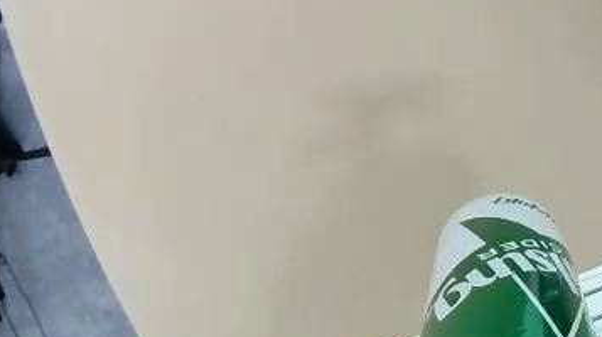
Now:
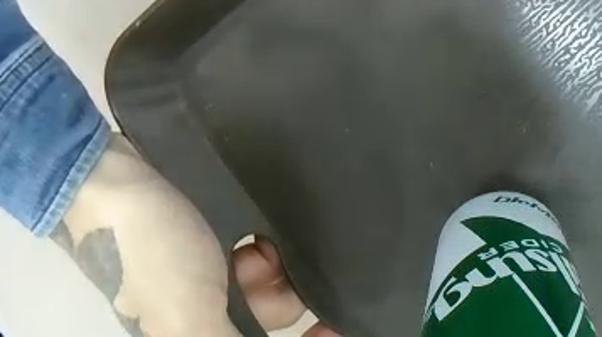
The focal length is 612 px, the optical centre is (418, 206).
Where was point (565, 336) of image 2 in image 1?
on the gripper
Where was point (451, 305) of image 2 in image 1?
on the gripper
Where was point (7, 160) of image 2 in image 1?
out of view
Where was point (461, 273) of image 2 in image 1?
on the gripper
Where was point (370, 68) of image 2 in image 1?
out of view
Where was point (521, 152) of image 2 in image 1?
out of view
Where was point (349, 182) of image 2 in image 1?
out of view
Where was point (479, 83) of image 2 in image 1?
out of view
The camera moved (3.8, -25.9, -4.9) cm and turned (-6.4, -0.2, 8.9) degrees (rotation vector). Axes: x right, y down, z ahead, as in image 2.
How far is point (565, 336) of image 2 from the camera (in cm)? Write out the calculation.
Match in image 1: it moves with the camera, so can't triangulate
Estimated depth ≈ 12.6 cm
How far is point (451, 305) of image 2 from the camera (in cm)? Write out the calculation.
Match in image 1: it moves with the camera, so can't triangulate
Estimated depth ≈ 14.7 cm
